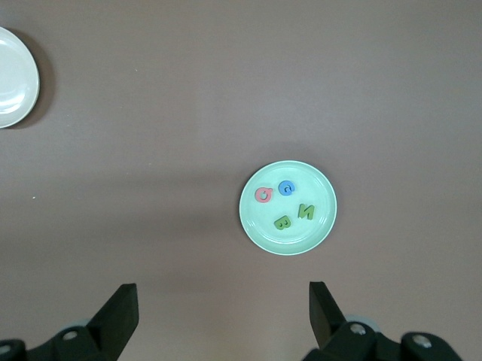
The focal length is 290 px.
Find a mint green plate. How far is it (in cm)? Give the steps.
Position in the image: (288, 218)
Edge pixels: (239, 207), (336, 207)
Apparent size = 336 - 239 = 97 px
Real size ≈ 19.8 cm
Depth = focal length · real size / apparent size = 290 · 19.8 / 97 = 59.2 cm
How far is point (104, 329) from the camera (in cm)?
11.4
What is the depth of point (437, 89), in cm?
57.6
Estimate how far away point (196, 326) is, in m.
0.660
